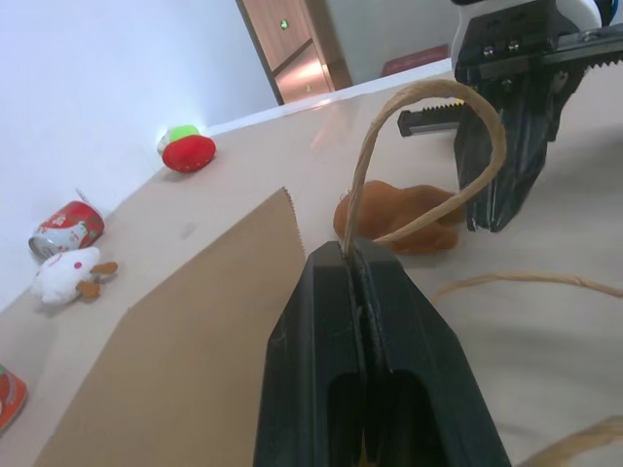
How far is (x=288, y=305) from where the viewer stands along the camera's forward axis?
0.074m

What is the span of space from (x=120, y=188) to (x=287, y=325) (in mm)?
734

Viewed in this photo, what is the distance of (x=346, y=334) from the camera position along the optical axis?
0.062 metres

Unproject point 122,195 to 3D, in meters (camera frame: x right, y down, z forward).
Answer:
(-0.352, -0.072, 0.708)

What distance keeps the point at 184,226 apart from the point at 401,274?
1.614ft

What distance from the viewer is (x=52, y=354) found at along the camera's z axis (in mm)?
386

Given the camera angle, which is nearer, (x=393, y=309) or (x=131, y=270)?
(x=393, y=309)

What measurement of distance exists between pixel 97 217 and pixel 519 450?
61.5 cm

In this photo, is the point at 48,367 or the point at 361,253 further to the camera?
the point at 48,367

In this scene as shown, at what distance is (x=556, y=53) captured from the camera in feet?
0.529

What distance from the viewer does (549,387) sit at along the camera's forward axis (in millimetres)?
181

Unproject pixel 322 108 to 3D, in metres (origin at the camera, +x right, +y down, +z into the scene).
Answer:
(0.019, -0.246, 0.754)

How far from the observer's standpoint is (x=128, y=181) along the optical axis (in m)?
0.721

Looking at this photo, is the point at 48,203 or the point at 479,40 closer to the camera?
the point at 479,40

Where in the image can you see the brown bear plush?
(408, 209)

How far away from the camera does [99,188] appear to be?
67.3 centimetres

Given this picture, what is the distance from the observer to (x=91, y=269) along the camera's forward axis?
463mm

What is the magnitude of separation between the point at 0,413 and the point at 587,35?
46.8 centimetres
